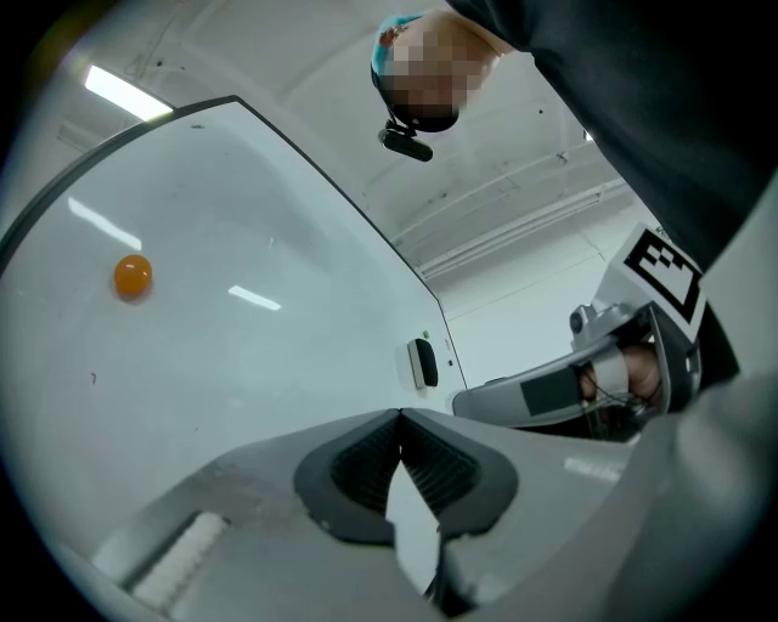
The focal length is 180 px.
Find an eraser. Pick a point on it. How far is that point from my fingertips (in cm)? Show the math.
Where the fingertips would meet: at (404, 396), depth: about 11.0 cm
Eraser: at (421, 361), depth: about 40.2 cm
Forward = object depth - fingertip depth = 40.2 - 11.0 = 29.2 cm
Right of the fingertips: about 5.8 cm
Down from the fingertips: about 5.8 cm
Total distance = sqrt(forward^2 + right^2 + down^2) = sqrt(29.2^2 + 5.8^2 + 5.8^2) = 30.3 cm
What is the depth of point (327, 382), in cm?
19.5
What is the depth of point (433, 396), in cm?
44.7
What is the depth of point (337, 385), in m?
0.205
